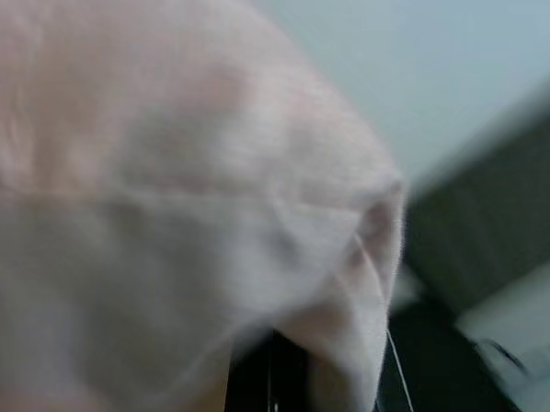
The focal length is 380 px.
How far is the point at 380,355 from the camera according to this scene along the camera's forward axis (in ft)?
0.198

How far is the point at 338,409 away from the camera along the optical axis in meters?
0.063

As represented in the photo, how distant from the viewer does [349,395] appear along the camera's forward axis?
6.2cm

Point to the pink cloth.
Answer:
(163, 214)

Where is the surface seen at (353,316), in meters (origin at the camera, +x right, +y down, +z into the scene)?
(0.013, 0.019, 0.064)

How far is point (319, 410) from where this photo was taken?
0.218ft

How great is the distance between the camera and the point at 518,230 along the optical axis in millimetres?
900

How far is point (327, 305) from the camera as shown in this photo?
0.066 meters

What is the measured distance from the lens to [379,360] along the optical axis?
0.060 meters

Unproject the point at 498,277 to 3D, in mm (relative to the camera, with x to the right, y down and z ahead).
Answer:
(621, 199, 1036)

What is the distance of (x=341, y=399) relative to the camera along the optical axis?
0.063 m
